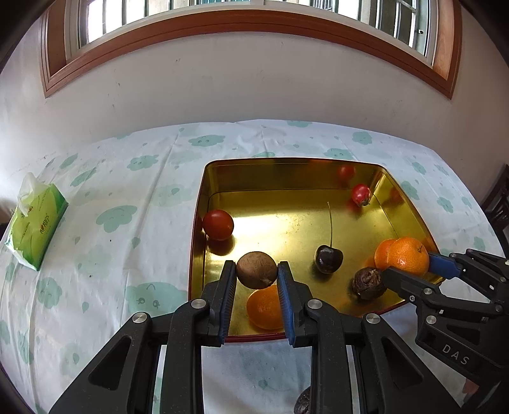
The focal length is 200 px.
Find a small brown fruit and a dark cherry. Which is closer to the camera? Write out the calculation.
Small brown fruit: pixel (257, 269), depth ≈ 11.0 cm
Dark cherry: pixel (327, 258), depth ≈ 16.6 cm
Compare the depths: 11.0 < 16.6
Closer: small brown fruit
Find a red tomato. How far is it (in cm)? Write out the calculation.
Pixel: (218, 223)
Endpoints: (218, 209), (218, 240)
Apparent size = 240 - 209 = 31 px
Real size ≈ 3.0 cm
Depth = focal length * real size / apparent size = 200 * 3.0 / 31 = 19.4 cm
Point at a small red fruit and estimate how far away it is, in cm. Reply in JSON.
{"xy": [361, 193], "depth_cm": 22.5}
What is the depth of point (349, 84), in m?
0.427
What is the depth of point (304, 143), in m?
0.344
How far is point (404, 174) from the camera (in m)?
0.307
